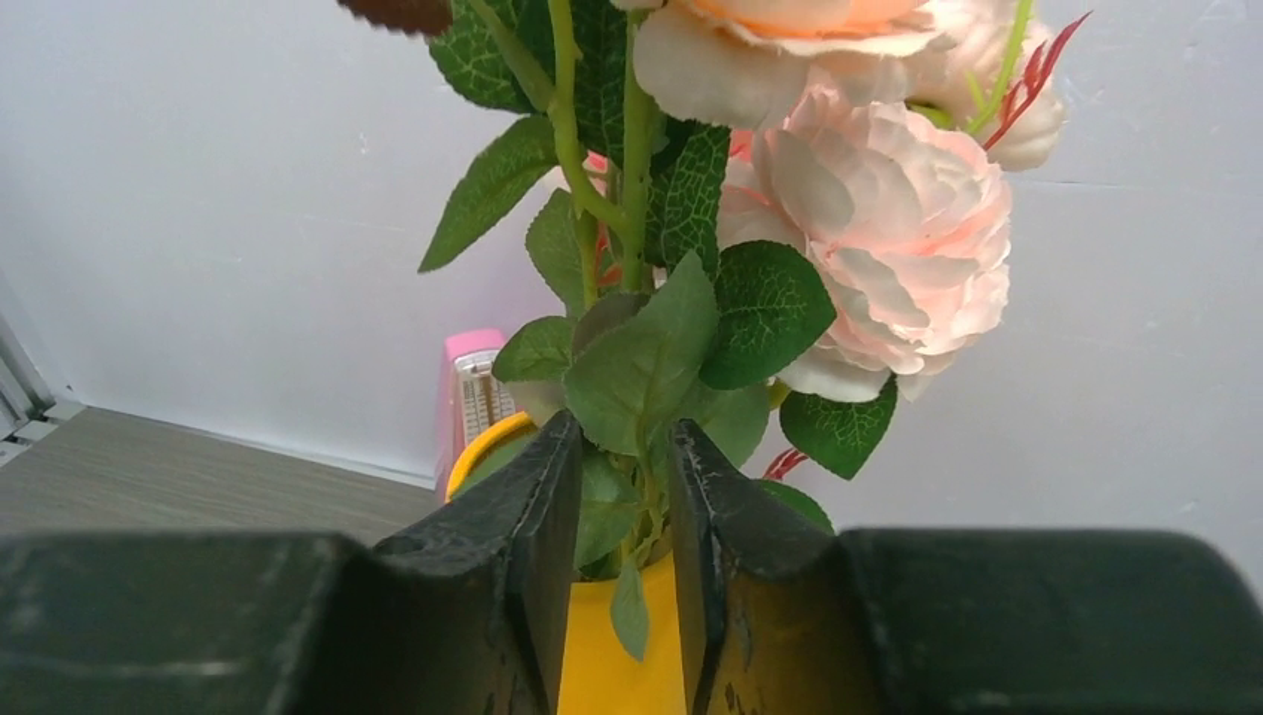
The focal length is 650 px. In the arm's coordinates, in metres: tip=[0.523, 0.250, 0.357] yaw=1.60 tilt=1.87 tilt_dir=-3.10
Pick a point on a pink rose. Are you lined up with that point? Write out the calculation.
Pink rose: at (866, 186)
Going straight down, the gripper lands at: (621, 432)
Error right in the picture: about 0.043 m
Error up in the picture: about 0.002 m
Picture right, in the arm's axes = (cos(yaw), sin(yaw)) = (cos(1.60), sin(1.60)) = (-0.029, 1.000)
Picture up, in the arm's axes = (-sin(yaw), cos(yaw)) = (-1.000, -0.029)
Move = error right * picture right + error up * picture up = 0.043 * (-0.029, 1.000) + 0.002 * (-1.000, -0.029) = (-0.003, 0.043) m
New position = tip + move = (0.523, 0.250) + (-0.003, 0.043) = (0.520, 0.293) m
Length of the move = sqrt((-0.003)^2 + 0.043^2) = 0.043 m
Lined up (within 0.02 m)? 0.043 >= 0.02, so no
